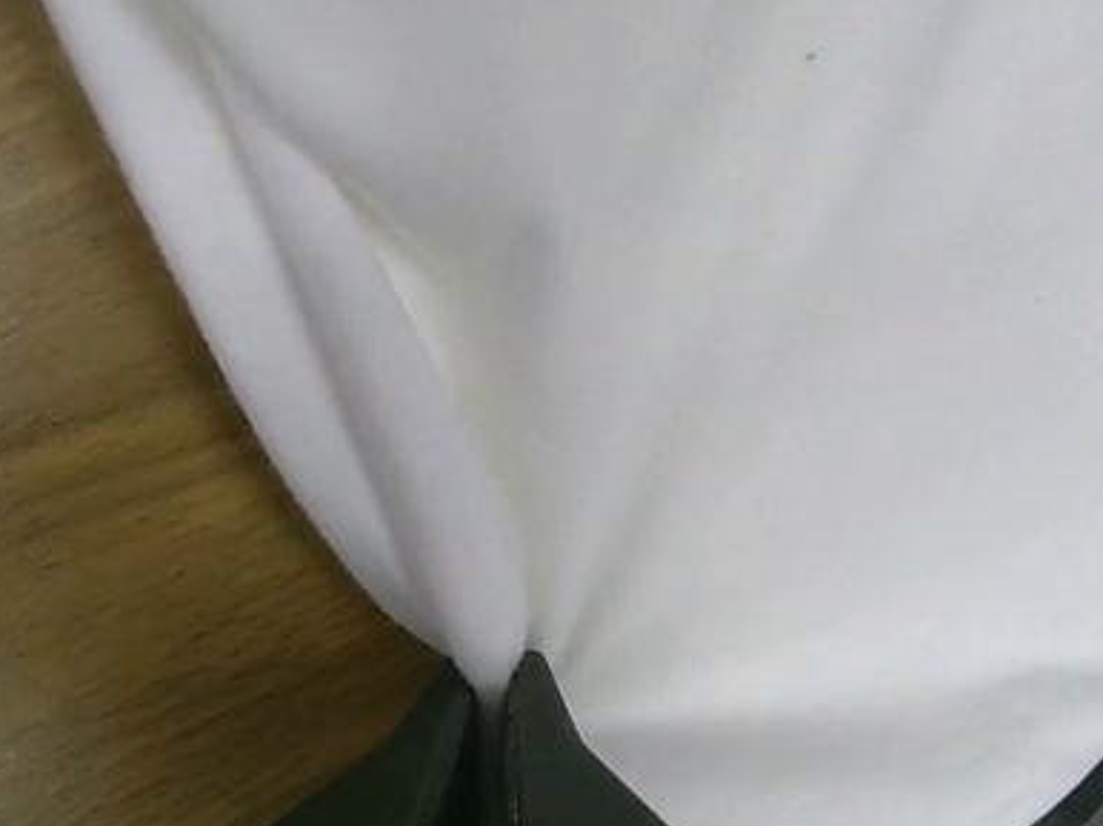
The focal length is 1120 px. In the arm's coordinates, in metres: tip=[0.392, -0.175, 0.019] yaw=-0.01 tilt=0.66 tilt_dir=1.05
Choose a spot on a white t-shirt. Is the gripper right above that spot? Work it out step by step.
White t-shirt: pixel (904, 264)
Going straight down, the gripper lands at: (489, 673)
Offset right in the picture ≈ 0.057 m
Offset up in the picture ≈ 0.052 m
Picture right, in the arm's axes = (cos(yaw), sin(yaw)) = (cos(-0.01), sin(-0.01)) = (1.000, -0.010)
Picture up, in the arm's axes = (-sin(yaw), cos(yaw)) = (0.010, 1.000)
Move = offset right × picture right + offset up × picture up = 0.057 × (1.000, -0.010) + 0.052 × (0.010, 1.000) = (0.058, 0.051) m
Goal = tip + move = (0.392, -0.175) + (0.058, 0.051) = (0.450, -0.124) m
Length of the move = √(0.058² + 0.051²) = 0.077 m
Lined up (within 0.02 m)? 0.077 ≥ 0.02, so no
